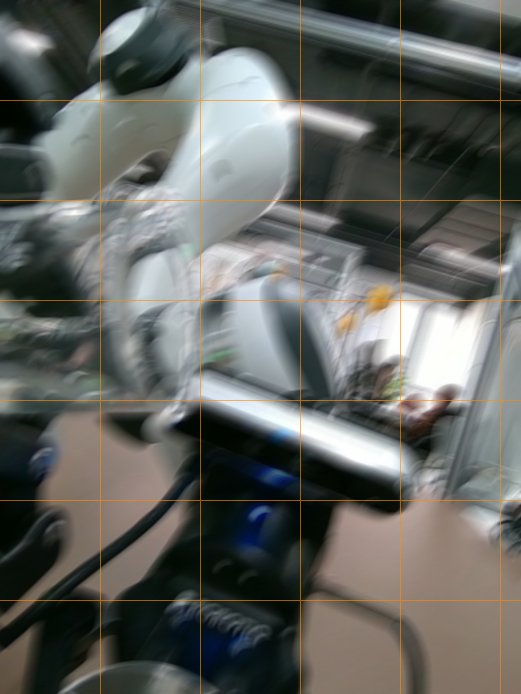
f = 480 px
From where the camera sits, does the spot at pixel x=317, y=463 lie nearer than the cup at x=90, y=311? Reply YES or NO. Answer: NO.
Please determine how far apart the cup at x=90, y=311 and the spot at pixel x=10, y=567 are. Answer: Roughly 51 mm in a straight line.
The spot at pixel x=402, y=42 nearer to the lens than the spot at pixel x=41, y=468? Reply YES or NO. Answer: NO.
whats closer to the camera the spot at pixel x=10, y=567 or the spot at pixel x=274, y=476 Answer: The spot at pixel x=10, y=567 is the nearer one.
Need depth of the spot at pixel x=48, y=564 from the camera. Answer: That's 99 mm.
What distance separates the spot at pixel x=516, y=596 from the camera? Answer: Its depth is about 723 mm.
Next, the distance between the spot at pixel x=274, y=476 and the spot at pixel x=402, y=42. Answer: I get 1408 mm.
